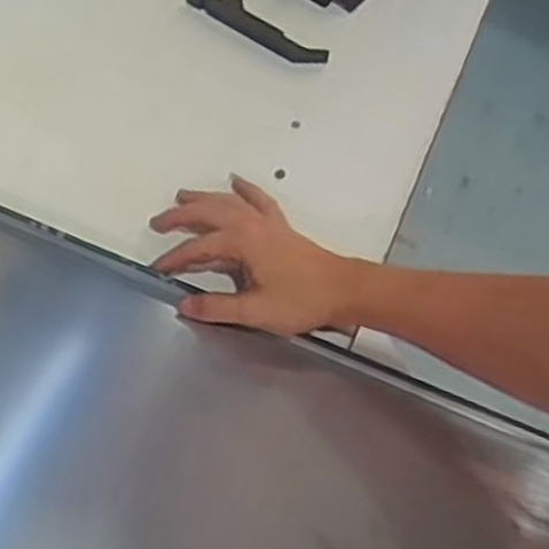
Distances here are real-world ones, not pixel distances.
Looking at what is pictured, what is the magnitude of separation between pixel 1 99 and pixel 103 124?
9.2 cm

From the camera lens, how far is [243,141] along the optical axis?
2.278 ft

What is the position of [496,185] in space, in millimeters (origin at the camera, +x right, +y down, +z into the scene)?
(468, -193, 1848)

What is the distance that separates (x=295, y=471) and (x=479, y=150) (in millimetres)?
1446

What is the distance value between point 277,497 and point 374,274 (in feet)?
0.522

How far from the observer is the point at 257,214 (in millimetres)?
614

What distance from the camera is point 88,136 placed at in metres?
0.693

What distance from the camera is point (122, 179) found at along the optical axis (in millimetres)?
675

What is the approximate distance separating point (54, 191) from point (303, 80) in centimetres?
24.1

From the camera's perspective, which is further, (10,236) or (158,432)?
(10,236)

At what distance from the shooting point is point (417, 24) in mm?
802

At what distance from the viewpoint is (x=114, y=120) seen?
70.1cm

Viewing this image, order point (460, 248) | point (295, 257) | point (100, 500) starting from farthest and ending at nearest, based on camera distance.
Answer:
1. point (460, 248)
2. point (295, 257)
3. point (100, 500)

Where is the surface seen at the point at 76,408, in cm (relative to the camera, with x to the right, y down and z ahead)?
(-13.2, 8.9, 55.3)

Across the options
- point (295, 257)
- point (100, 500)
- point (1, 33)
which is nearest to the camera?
point (100, 500)

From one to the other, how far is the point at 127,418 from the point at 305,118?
30.2cm

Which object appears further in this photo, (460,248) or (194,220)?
(460,248)

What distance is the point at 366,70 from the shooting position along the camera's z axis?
0.761 m

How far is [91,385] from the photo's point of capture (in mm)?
562

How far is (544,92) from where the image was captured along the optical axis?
6.566 feet

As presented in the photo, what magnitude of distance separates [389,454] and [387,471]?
1.2cm

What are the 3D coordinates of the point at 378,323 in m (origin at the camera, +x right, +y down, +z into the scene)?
(0.066, 0.032, 0.562)

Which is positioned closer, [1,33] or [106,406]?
[106,406]
